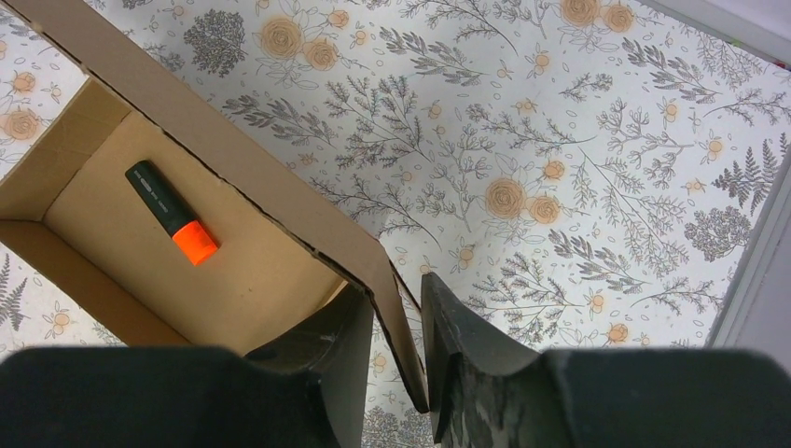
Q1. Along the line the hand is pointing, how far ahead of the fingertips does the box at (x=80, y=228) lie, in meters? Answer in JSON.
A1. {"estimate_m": 0.156}

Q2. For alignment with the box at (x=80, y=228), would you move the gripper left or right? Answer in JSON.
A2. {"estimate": "left"}

